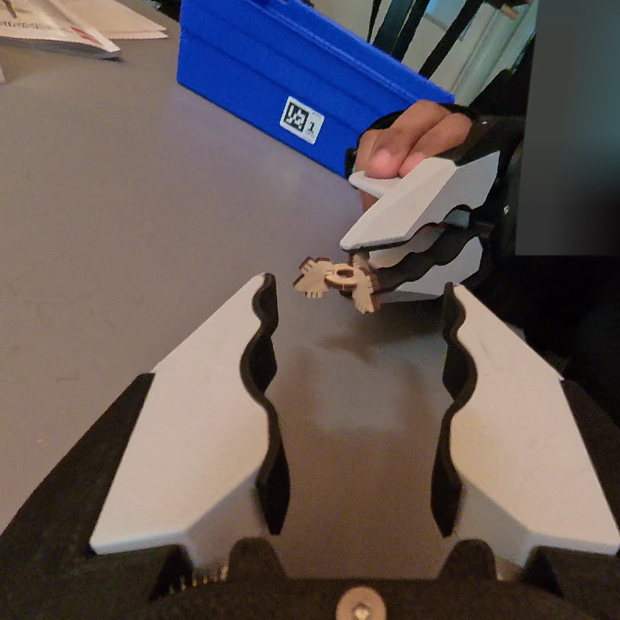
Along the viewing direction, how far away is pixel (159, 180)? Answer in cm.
32.3 cm
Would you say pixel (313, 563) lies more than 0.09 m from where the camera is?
yes
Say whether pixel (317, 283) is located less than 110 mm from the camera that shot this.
no
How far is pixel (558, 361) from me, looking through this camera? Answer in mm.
341 mm
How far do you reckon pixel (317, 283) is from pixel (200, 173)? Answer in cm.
22.7 cm
